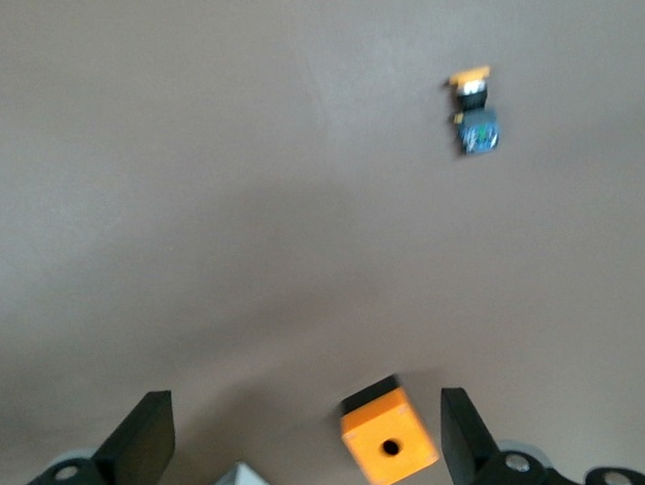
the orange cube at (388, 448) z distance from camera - 0.50 m
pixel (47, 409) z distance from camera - 0.54 m
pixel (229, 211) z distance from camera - 0.49 m
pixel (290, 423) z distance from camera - 0.55 m
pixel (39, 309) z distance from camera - 0.51 m
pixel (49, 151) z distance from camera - 0.47 m
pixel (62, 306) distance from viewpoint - 0.51 m
